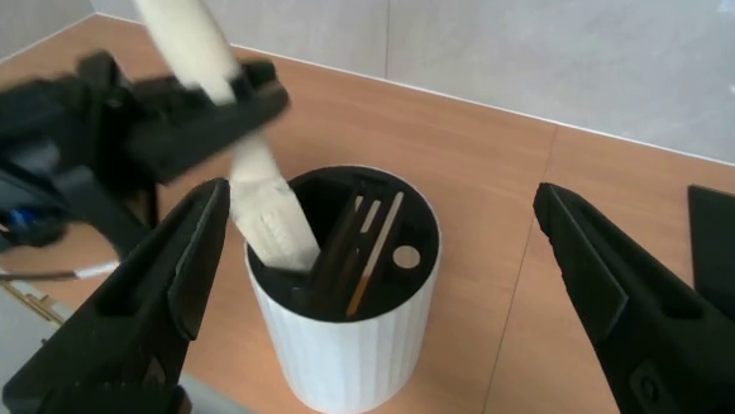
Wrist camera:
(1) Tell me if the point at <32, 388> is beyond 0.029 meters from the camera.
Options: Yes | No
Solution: Yes
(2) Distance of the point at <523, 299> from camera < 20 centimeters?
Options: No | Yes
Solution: No
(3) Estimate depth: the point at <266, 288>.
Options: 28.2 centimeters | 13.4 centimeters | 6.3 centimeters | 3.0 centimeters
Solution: 28.2 centimeters
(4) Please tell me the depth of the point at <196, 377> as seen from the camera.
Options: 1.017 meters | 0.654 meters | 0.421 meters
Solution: 0.421 meters
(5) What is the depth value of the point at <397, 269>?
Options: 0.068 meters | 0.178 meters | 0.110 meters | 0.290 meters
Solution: 0.290 meters
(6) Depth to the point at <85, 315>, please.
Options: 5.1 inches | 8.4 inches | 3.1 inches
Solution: 3.1 inches
